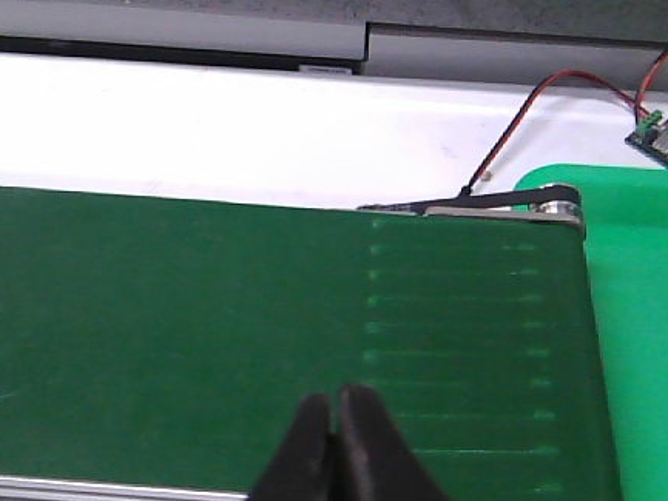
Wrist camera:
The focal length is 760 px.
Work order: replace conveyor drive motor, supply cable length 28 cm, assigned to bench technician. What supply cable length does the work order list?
28 cm
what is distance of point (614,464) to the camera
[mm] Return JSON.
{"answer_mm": 304}
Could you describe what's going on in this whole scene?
A wide, dark green surface with nothing resting on it fills most of the view, with a brighter green area to its right and a white surface behind it. Thin wires run to a small circuit board in the upper right corner. The blurry dark tips of a gripper poke in at the bottom.
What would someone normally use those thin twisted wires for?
Wires like these normally carry electricity to power a device such as a small motor.
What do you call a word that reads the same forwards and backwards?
A palindrome
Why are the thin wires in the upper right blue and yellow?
Those wires are actually red and black, not blue and yellow.
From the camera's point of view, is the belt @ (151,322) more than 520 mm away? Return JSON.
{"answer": false}
